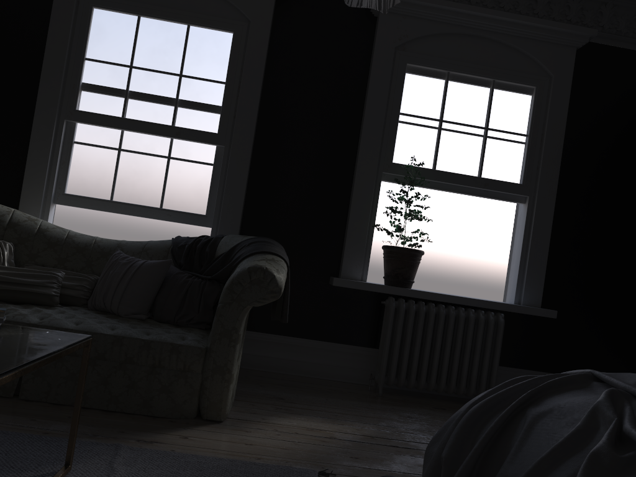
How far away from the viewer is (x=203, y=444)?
9.24 feet

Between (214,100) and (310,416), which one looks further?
(214,100)

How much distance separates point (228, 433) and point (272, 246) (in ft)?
4.10

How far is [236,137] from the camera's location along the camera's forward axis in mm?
4773

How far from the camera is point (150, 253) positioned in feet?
13.7

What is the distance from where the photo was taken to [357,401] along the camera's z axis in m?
4.26

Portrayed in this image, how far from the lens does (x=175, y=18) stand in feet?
15.7

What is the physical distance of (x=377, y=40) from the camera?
16.0 ft

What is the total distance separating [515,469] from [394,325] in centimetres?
279

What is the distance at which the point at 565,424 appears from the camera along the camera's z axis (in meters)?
2.03

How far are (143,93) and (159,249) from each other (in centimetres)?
150

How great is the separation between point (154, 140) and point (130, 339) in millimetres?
2227

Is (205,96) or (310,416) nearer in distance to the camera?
(310,416)

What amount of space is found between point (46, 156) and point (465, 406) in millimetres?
3913

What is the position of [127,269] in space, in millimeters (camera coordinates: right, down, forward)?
(-1321, 137, 3823)

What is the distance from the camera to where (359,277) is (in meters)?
4.84

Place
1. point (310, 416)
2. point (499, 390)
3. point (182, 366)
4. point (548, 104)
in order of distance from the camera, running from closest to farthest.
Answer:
point (499, 390) → point (182, 366) → point (310, 416) → point (548, 104)

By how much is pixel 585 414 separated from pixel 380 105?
11.3ft

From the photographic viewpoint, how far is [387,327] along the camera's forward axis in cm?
462

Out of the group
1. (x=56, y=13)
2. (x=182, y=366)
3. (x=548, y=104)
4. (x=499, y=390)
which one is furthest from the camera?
(x=548, y=104)

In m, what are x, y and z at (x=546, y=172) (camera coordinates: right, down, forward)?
(2.07, -0.70, 5.00)

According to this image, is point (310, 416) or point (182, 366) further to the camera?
point (310, 416)

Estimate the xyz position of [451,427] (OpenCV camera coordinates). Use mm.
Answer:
(593, 786, 2438)
